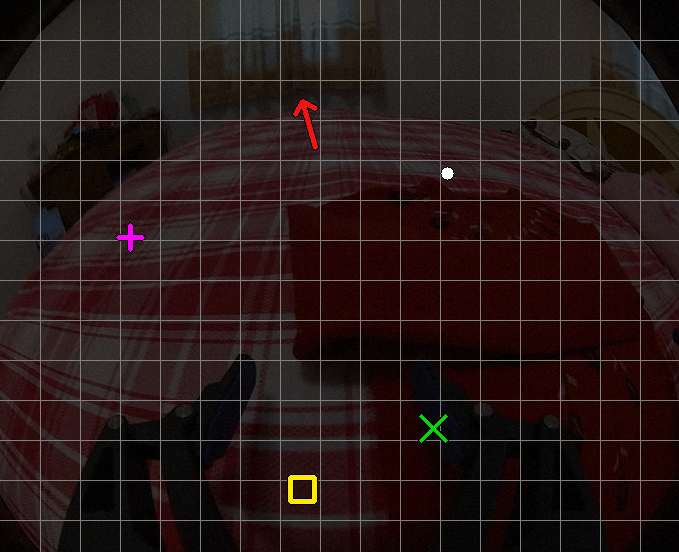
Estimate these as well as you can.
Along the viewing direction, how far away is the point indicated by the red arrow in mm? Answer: 1593
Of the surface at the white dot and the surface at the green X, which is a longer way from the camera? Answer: surface at the white dot
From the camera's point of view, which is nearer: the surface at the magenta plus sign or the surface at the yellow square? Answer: surface at the yellow square
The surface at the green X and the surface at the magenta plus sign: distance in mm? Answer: 365
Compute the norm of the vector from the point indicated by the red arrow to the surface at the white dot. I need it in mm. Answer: 1801
